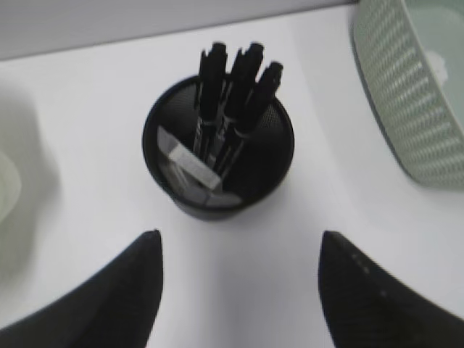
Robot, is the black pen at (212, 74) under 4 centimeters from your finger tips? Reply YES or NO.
NO
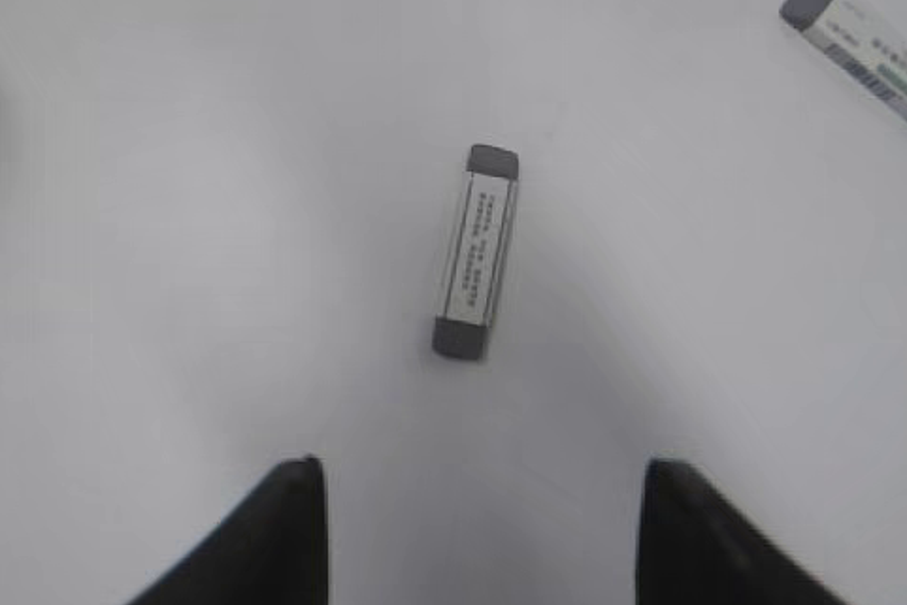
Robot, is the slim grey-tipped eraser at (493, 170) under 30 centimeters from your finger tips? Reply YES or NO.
YES
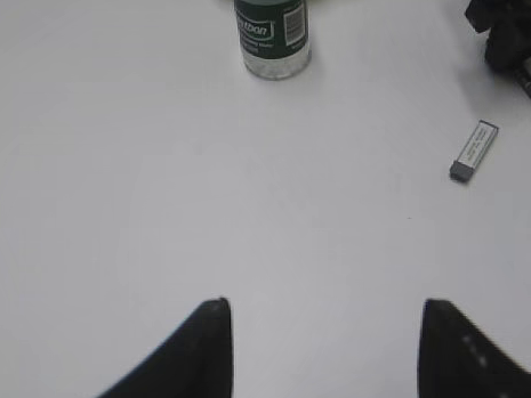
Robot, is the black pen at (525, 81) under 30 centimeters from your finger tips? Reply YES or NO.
NO
